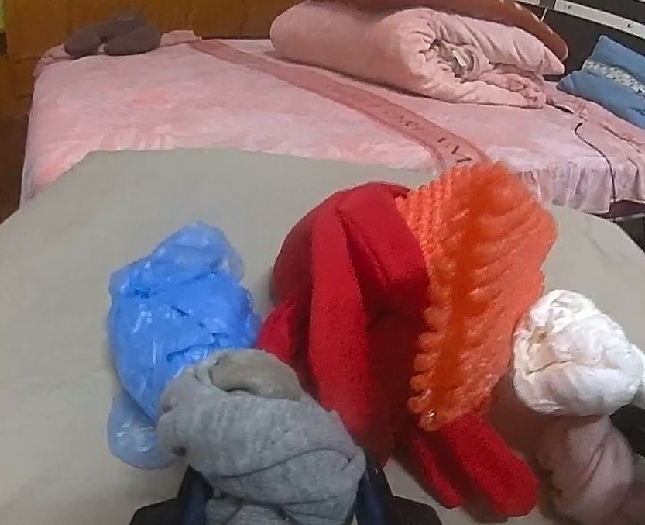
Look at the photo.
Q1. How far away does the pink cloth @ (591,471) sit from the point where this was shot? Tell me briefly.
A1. 0.146 m or so.

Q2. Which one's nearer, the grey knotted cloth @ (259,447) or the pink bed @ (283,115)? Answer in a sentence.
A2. The grey knotted cloth is closer to the camera.

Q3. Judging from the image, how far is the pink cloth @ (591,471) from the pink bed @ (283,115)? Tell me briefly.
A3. About 0.754 m.

